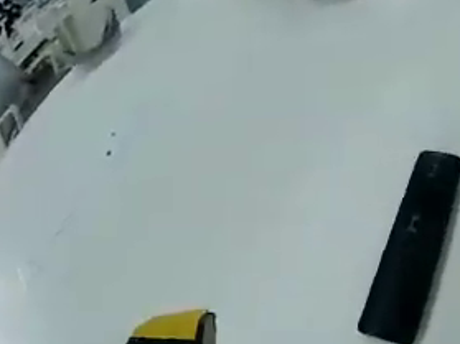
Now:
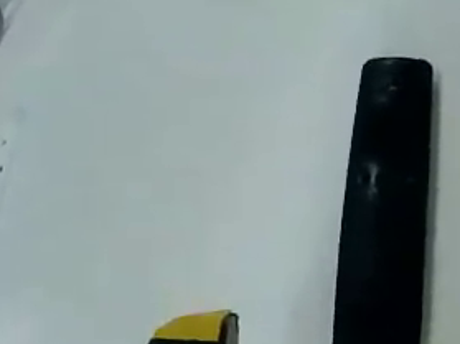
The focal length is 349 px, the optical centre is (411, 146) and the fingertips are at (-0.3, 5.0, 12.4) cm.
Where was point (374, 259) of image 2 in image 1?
[402, 269]
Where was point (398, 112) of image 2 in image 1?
[435, 185]
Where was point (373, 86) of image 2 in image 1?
[424, 166]
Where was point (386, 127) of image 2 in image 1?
[427, 194]
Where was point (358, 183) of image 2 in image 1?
[401, 225]
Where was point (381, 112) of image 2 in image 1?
[428, 183]
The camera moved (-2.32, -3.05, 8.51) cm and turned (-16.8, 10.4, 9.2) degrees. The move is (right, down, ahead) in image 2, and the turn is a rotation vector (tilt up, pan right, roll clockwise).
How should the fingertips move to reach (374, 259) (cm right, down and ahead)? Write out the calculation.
Same point in image 1: (402, 269)
Lens distortion: small
Without the rotation = (402, 269) rotated by (16.8, -10.4, -9.2) degrees = (351, 168)
Disparity in y = 168 - 259 = -91 px
Pixels from centre = 168 - 146 = 22 px
Depth = (focal length · move down - pixels from centre · move ahead) / disparity = (349 · (-3.05) - 22 · 8.51) / (-91) = (-1064.45 - 187.22) / (-91) = -1251.67 / (-91) = 13.8 cm
Right of the camera ≈ -1.5 cm
Down from the camera ≈ 4.6 cm
From the fingertips = (right, down, depth) - fingertips = (-1.5, 4.6, 13.8) - (-0.3, 5.0, 12.4) = (-1.2, -0.4, 1.4) cm
Would closing now pinch that exact spot? maybe
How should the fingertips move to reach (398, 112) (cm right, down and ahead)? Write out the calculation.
Same point in image 1: (435, 185)
Lens distortion: small
Without the rotation = (435, 185) rotated by (16.8, -10.4, -9.2) degrees = (369, 83)
Disparity in x = 369 - 398 = -29 px
Pixels from centre = 369 - 411 = -42 px
Depth = (focal length · move right - pixels from centre · move ahead) / disparity = (349 · (-2.32) - (-42) · 8.51) / (-29) = (-809.68 - (-357.42)) / (-29) = -452.26 / (-29) = 15.6 cm
Right of the camera = (x - centre x) · depth / focal length = (398 - 411) · 15.6 / 349 = -0.6 cm
Down from the camera = (y - centre y) · depth / focal length = (112 - 146) · 15.6 / 349 = -1.5 cm
From the fingertips = (right, down, depth) - fingertips = (-0.6, -1.5, 15.6) - (-0.3, 5.0, 12.4) = (-0.3, -6.5, 3.2) cm
Would closing now pinch that exact spot? no
